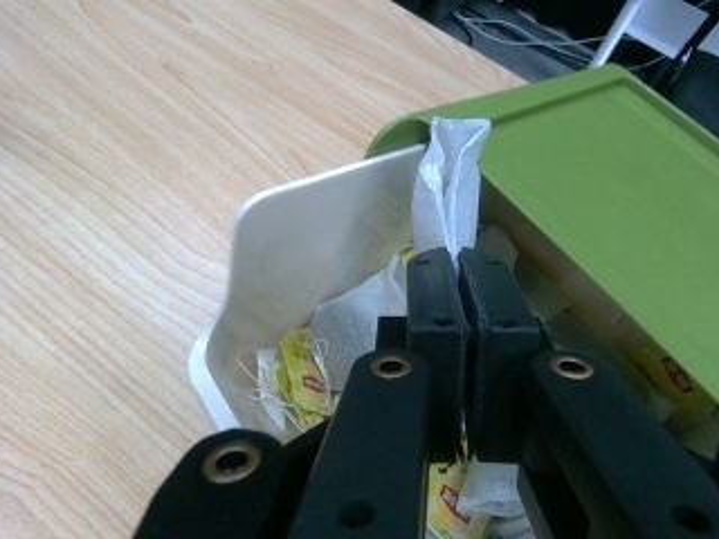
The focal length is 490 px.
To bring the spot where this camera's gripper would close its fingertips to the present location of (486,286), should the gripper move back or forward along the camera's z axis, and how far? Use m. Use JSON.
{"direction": "back", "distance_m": 0.021}

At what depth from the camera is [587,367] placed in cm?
6.9

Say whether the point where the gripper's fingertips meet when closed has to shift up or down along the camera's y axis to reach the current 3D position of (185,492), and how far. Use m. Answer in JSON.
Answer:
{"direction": "down", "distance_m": 0.018}

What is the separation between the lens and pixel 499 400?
7.9 cm

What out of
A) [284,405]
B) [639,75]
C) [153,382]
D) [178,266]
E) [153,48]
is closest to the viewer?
[284,405]

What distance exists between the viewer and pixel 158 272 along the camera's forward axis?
0.821ft

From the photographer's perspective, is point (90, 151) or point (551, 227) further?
point (90, 151)

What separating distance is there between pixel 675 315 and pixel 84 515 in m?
0.21

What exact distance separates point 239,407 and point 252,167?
182mm

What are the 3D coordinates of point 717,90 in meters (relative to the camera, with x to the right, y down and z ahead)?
(0.699, -0.350, 0.887)

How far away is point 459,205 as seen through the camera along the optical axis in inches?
5.03

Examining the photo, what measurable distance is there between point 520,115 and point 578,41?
1.90 m

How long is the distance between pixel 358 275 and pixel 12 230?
6.89 inches

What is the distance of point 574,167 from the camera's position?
157 mm

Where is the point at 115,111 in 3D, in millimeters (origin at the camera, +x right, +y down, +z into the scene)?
(-149, -98, 314)

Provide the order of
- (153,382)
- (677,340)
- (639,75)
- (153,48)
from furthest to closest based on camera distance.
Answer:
(639,75) > (153,48) > (153,382) > (677,340)

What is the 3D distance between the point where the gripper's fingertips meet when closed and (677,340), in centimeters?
6.3

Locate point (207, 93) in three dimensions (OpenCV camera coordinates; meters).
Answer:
(-0.102, -0.120, 0.342)

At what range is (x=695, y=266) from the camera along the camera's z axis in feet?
0.46

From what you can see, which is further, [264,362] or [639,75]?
[639,75]

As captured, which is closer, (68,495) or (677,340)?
(677,340)

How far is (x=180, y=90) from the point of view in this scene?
0.34 m

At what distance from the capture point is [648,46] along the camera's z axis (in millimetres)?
1593

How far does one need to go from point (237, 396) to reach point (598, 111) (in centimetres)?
17.2

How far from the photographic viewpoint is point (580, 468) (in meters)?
0.06

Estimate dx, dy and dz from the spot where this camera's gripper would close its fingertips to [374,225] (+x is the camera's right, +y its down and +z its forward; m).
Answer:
(-0.013, -0.022, 0.067)

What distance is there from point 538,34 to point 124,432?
2.03 m
